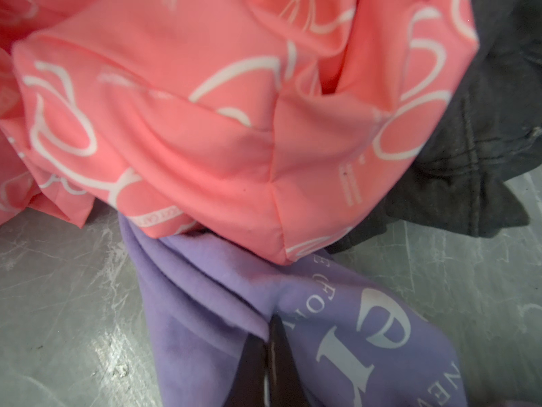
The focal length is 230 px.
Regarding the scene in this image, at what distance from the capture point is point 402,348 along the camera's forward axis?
114 millimetres

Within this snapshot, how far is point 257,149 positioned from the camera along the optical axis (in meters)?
0.064

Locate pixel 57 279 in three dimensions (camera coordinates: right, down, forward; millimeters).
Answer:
(-147, 49, 155)

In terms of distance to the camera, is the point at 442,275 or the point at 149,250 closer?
the point at 149,250

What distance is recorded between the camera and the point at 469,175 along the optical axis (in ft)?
0.388

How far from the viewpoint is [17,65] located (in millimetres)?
63

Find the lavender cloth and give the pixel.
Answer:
(202, 310)

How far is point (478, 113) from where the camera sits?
113 mm

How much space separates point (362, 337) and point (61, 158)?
136 mm

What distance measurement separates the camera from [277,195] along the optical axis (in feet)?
0.239

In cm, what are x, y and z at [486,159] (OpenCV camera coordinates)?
(10.6, -2.0, 11.4)

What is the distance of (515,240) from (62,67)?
0.982ft

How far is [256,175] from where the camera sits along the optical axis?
0.229ft

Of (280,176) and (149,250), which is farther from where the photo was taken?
(149,250)

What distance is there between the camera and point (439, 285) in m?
0.178

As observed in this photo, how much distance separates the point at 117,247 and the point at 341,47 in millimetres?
180

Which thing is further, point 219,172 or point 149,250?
point 149,250

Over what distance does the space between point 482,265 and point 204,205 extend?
0.739 feet
